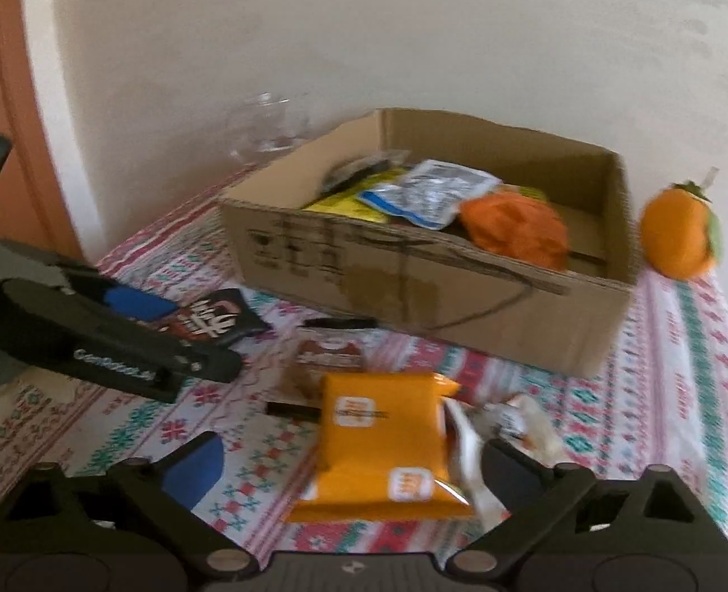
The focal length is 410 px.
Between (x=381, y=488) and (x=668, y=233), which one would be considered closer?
(x=381, y=488)

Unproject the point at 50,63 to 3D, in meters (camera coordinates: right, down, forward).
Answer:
(-0.646, -0.519, 0.594)

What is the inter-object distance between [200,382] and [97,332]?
10.5 centimetres

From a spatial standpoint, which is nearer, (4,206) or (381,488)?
(381,488)

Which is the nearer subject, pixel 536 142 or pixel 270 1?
pixel 536 142

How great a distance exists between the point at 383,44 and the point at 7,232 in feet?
2.60

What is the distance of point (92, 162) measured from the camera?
2.448 feet

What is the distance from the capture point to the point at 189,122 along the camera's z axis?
580mm

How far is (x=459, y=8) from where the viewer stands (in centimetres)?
34.5

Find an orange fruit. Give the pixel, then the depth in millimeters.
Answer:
[681,232], 277 millimeters

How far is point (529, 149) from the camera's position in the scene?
375 mm

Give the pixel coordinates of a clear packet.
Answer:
(512,428)

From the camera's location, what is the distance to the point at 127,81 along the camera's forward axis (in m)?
0.58

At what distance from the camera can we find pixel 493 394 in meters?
0.21

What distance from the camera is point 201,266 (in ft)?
1.07

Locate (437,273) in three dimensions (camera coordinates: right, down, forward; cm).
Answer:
(3.7, -1.2, 20.9)

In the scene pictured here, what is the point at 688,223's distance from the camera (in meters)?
0.27

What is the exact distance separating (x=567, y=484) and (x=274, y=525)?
0.13 metres

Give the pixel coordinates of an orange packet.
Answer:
(383, 439)

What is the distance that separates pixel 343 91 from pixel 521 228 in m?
0.30
